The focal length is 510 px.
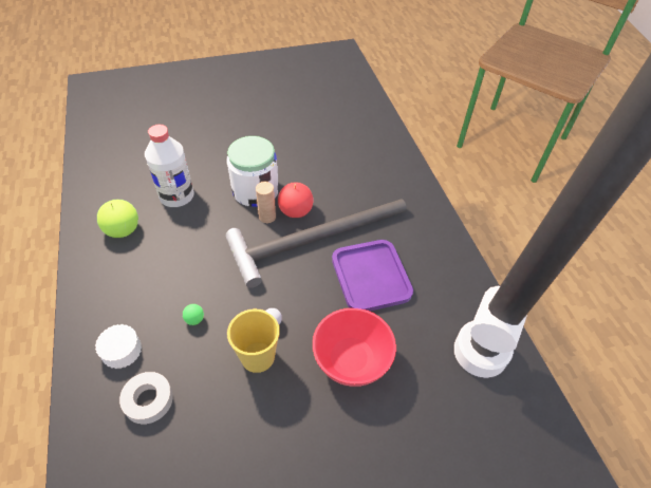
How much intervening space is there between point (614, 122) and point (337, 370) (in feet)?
1.573

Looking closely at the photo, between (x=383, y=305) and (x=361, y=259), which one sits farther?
(x=361, y=259)

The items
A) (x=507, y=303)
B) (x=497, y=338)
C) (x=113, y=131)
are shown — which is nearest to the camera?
(x=507, y=303)

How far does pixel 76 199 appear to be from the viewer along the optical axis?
93.5cm

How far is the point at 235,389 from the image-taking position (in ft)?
2.353

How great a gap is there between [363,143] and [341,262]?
0.315 m

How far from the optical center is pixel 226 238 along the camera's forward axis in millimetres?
868

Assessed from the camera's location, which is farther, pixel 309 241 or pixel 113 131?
pixel 113 131

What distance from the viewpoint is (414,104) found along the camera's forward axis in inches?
104.52

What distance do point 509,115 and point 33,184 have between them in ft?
7.544

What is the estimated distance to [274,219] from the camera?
2.991 feet

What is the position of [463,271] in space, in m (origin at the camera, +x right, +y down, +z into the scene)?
(0.232, 0.047, 0.854)

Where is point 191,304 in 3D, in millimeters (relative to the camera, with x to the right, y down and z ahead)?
(-202, 92, 770)

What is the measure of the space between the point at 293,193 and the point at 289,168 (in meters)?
0.137

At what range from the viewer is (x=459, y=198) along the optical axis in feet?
7.342

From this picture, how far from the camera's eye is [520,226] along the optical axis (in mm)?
2143

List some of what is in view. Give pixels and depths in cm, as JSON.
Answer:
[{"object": "cylinder", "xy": [265, 202], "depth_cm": 86.6}, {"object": "bottle", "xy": [168, 168], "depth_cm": 85.6}, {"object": "cap", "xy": [118, 346], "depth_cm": 72.5}, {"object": "tray", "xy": [371, 276], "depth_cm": 84.0}]

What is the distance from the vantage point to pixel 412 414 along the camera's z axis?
70.1cm
